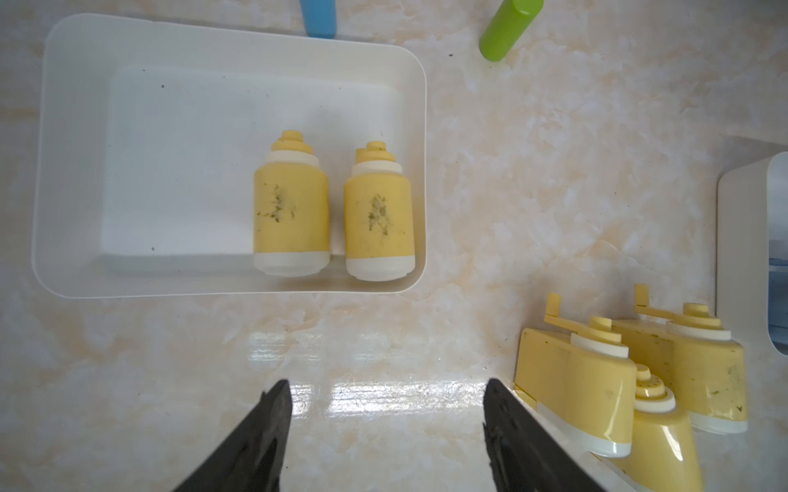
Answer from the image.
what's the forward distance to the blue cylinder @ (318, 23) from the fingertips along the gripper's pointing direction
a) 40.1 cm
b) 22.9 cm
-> b)
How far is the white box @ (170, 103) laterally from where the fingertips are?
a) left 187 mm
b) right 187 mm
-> a)
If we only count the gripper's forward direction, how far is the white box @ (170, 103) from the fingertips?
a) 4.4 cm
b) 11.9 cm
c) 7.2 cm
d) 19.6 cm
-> d)
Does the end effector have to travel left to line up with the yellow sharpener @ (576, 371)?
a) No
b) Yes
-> a)
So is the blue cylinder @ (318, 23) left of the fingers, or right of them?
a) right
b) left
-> b)
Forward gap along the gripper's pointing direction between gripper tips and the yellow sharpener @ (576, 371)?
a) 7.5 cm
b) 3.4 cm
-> a)
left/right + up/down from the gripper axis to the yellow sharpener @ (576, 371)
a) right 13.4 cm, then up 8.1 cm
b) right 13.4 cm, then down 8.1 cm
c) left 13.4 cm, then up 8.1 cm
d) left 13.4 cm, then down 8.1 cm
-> b)
